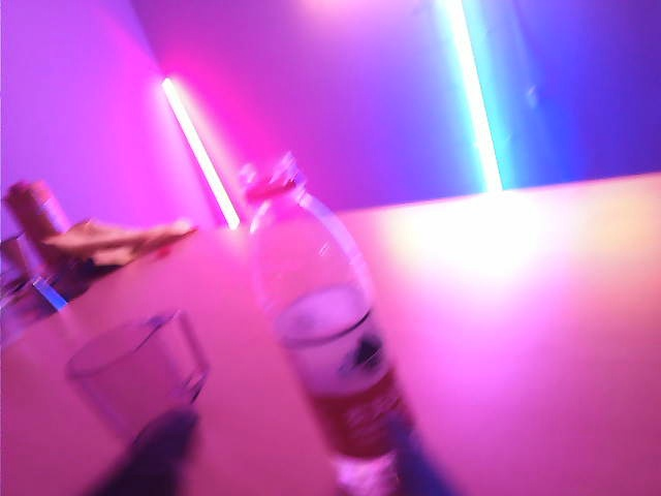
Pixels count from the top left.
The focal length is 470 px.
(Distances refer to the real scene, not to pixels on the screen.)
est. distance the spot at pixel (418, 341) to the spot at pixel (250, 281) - 36cm
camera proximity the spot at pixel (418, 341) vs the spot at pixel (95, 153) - The spot at pixel (418, 341)
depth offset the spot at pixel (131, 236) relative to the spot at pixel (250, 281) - 38cm
